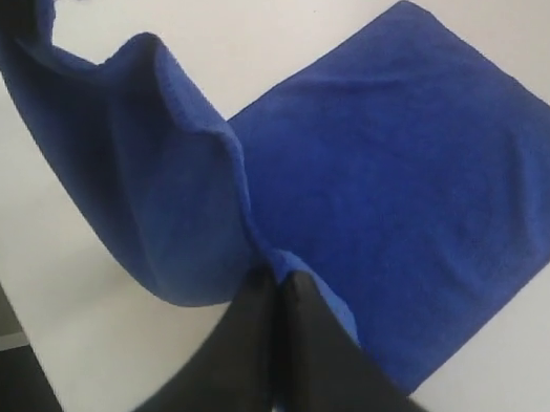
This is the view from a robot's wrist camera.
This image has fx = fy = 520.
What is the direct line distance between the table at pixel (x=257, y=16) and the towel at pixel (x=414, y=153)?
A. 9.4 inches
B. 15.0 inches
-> A.
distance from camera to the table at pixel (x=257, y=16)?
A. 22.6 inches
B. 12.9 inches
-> A.
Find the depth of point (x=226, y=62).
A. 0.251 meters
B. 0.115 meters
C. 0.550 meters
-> C.
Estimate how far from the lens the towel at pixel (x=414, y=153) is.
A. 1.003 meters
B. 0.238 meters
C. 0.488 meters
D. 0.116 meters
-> C.
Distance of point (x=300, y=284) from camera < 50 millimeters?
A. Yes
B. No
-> B.
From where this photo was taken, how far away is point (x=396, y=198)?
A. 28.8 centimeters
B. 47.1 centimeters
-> B.
